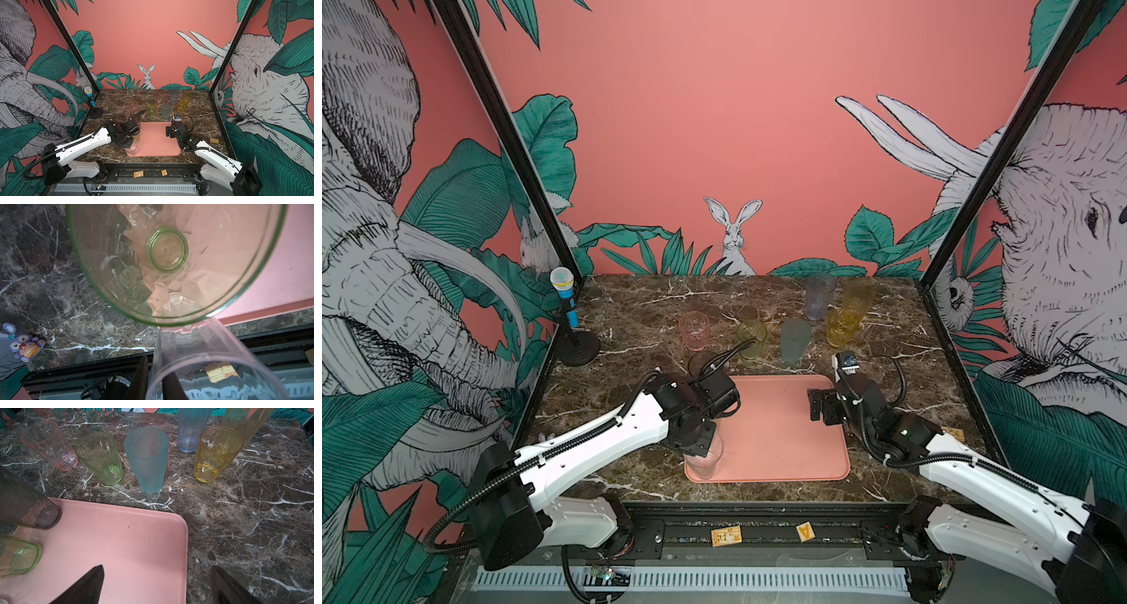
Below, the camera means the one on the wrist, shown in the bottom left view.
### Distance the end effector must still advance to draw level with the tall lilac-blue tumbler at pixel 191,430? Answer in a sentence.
That'd be 27.2 centimeters.

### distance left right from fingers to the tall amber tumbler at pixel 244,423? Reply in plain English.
For the tall amber tumbler at pixel 244,423: 17.7 centimeters to the right.

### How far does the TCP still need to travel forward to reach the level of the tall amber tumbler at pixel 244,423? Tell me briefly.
Around 19.9 centimeters forward.

